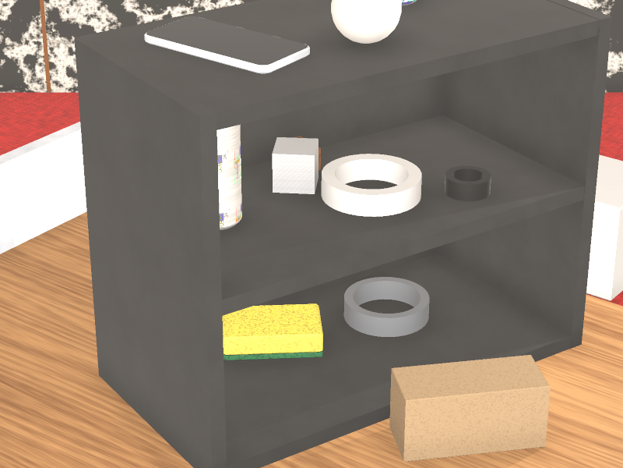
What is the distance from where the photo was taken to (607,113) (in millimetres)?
4010

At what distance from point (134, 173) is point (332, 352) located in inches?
13.50

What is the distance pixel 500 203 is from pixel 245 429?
0.345m

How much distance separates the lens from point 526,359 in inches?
59.26

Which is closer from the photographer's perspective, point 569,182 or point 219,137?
point 219,137

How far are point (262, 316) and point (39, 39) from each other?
2.609 metres

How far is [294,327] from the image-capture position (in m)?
1.616

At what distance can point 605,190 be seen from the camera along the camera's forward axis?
3.066m

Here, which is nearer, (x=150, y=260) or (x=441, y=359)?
(x=150, y=260)

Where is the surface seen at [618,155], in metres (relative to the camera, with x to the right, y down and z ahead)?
(0.768, -0.196, 3.758)

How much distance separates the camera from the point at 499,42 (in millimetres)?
1434

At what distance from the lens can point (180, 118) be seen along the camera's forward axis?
4.254 feet

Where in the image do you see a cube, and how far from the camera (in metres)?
(295, 165), 1.544 metres

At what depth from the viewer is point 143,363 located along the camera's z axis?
1.501m

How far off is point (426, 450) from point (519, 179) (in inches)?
12.41

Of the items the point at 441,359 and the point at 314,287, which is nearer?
the point at 441,359

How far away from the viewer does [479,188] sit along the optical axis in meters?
1.537

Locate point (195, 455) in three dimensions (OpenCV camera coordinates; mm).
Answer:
(-111, 213, 1449)
